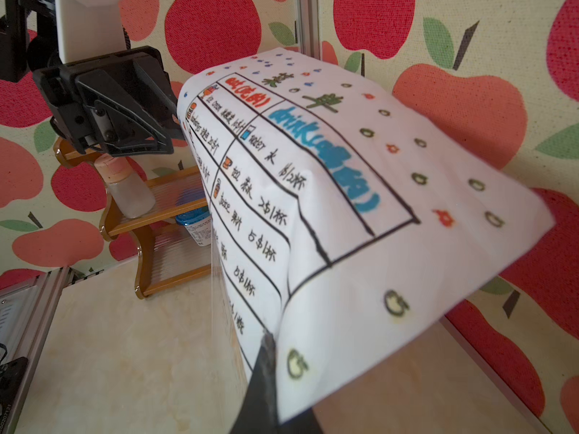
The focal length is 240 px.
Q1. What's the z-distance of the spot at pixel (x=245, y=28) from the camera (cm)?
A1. 46.7 cm

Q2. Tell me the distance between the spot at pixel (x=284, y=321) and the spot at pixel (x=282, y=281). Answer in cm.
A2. 1.6 cm

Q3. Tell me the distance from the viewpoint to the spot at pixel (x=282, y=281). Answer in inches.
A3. 3.9 in

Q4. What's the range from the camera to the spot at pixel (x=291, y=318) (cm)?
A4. 8.4 cm

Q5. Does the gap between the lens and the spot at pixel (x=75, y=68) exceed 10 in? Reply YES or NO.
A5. NO

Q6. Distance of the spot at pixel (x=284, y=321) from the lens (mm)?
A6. 86 mm

